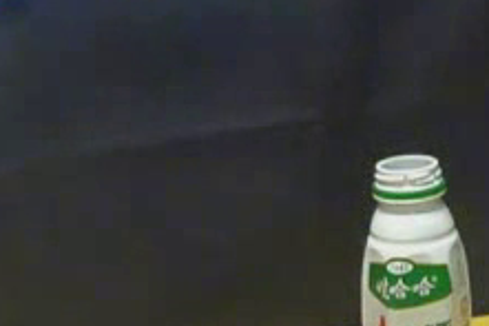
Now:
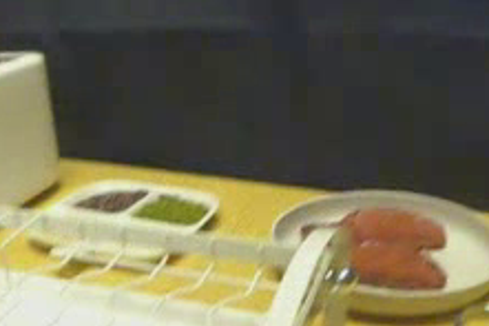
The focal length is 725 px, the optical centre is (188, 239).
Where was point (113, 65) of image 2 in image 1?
out of view
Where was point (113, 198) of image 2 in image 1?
out of view
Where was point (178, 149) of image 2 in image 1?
out of view
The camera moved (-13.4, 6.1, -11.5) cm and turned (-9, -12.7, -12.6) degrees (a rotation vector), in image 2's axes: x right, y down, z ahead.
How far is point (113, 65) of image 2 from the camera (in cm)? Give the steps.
Same point in image 1: out of view, so can't triangulate
Depth ≈ 85.5 cm
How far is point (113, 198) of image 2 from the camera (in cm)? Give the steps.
Same point in image 1: out of view, so can't triangulate
Depth ≈ 75.8 cm
